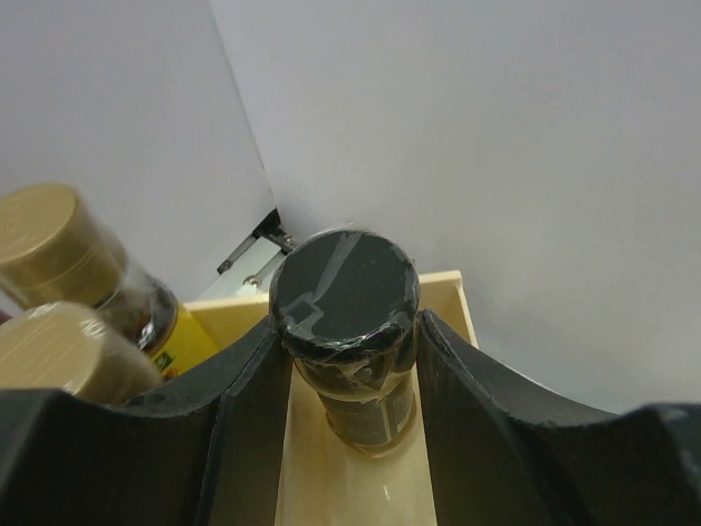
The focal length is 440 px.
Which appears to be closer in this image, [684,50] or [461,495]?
[461,495]

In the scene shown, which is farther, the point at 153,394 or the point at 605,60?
the point at 605,60

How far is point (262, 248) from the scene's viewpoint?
32.9 centimetres

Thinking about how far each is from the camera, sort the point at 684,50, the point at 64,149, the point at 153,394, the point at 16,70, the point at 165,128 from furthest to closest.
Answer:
the point at 165,128, the point at 64,149, the point at 16,70, the point at 684,50, the point at 153,394

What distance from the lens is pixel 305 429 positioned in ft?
0.594

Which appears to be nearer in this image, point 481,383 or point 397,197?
point 481,383

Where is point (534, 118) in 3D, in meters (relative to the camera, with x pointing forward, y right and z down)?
(0.156, 0.066, -0.052)

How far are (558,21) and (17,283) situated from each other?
0.540 feet

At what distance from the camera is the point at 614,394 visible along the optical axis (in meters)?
0.231

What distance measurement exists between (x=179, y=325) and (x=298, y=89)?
0.139 m

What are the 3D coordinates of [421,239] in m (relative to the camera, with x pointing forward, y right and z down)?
(0.249, 0.040, -0.013)

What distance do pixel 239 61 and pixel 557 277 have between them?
20.2 centimetres

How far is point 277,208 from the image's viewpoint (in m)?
0.338

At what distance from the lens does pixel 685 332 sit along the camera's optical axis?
177 millimetres

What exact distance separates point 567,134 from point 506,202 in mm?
44

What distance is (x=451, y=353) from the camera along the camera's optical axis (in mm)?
103

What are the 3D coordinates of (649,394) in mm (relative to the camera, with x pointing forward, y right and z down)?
(214, 150, 66)

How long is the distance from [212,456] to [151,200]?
21.3 cm

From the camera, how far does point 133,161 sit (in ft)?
0.754

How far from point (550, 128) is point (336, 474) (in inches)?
6.90

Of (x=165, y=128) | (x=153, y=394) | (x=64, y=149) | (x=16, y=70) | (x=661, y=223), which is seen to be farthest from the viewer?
(x=165, y=128)

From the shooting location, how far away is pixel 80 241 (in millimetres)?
112

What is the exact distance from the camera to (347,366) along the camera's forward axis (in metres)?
0.109
